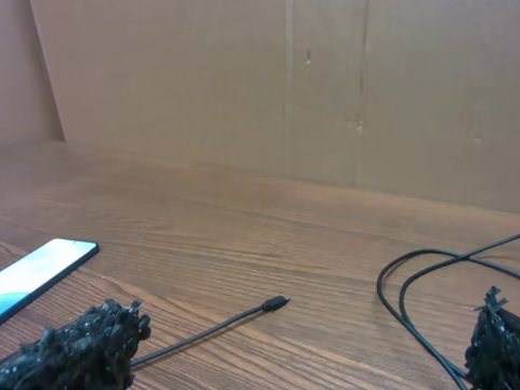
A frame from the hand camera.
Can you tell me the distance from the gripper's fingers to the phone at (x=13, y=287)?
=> 441 millimetres
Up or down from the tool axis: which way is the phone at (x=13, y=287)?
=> down
